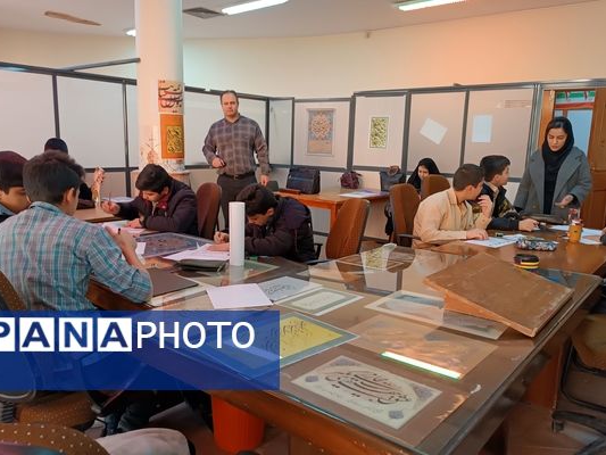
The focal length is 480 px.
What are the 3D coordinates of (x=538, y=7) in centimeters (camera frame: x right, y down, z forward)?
(242, -226, 495)

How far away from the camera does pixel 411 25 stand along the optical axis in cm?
580

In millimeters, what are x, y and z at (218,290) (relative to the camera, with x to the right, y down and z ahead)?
(-263, 197, 1494)

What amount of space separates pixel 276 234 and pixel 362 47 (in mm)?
4718

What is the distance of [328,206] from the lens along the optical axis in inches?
168

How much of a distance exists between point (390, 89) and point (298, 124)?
1196 millimetres

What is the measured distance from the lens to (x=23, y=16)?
18.9ft

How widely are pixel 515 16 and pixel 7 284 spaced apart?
549 centimetres

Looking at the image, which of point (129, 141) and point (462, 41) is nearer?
point (129, 141)

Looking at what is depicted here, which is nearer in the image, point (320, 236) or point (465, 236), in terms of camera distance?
point (465, 236)

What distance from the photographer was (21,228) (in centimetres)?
138

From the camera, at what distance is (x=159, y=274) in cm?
167

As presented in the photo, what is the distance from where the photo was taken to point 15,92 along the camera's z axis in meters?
3.70

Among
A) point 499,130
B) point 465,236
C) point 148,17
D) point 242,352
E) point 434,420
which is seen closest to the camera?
point 434,420

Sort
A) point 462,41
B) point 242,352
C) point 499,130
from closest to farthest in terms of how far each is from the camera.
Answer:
point 242,352 → point 499,130 → point 462,41

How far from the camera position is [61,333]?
1.38 m

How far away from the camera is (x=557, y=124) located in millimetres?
3349

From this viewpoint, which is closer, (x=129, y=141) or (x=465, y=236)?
(x=465, y=236)

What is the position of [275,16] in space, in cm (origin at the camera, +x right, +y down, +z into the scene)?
(-32, -244, 554)

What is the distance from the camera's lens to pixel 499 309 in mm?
1213

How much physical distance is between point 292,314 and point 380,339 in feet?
0.86

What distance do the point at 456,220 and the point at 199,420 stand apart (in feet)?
5.90

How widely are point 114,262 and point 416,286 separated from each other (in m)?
0.95
